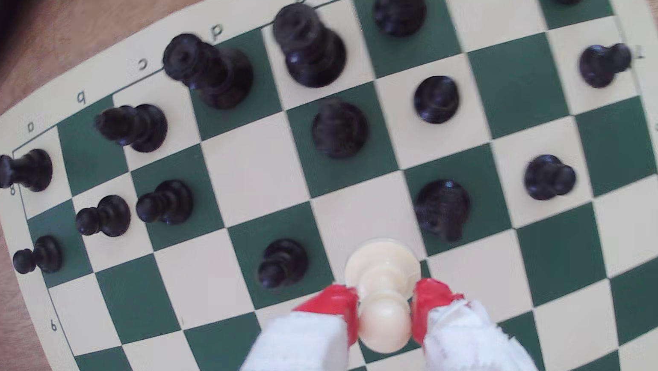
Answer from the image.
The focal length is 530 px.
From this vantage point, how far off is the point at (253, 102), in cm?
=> 21.0 cm
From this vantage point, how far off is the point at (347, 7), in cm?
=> 20.3 cm
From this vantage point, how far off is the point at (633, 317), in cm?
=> 20.0 cm
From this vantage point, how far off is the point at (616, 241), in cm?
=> 19.9 cm
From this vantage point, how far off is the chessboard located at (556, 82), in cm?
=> 19.7 cm
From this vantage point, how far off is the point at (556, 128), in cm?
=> 19.8 cm
